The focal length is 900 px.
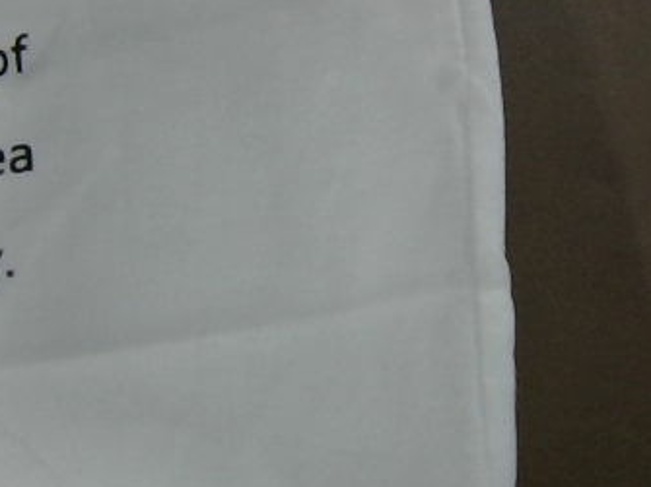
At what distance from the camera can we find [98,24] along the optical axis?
20.1 cm

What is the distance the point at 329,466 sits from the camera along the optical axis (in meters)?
0.186

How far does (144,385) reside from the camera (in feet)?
0.635

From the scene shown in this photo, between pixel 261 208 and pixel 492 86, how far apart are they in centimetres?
5.5

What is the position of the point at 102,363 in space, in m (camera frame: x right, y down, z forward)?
(-0.047, 0.025, 0.195)

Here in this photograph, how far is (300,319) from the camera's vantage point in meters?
0.189

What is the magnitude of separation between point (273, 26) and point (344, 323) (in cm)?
6.6

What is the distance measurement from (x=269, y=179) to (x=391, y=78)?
0.034 metres

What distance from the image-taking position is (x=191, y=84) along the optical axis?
19.6 centimetres

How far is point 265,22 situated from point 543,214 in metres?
0.073

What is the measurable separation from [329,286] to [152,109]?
55 mm

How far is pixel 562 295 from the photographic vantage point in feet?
0.603

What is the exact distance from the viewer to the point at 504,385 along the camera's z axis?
0.179 metres

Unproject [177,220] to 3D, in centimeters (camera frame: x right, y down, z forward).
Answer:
(-3.1, -0.5, 19.5)

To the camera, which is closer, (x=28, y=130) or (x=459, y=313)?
(x=459, y=313)

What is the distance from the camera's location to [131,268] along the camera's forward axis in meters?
0.196

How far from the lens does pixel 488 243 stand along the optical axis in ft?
0.595

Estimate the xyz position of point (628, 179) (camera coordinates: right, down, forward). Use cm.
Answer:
(6.3, -1.3, 18.3)

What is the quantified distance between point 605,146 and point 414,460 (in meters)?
0.075
